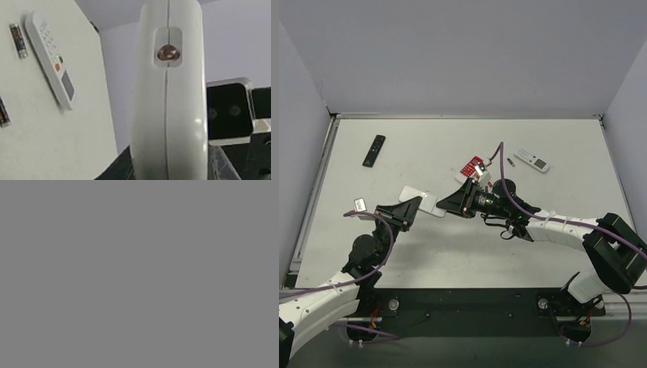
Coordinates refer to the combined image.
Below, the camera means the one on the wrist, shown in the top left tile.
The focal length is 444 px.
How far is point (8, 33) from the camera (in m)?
0.521
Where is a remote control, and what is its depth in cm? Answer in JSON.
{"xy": [171, 107], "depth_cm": 9.6}
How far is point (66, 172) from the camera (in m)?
0.597
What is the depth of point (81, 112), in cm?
72.2
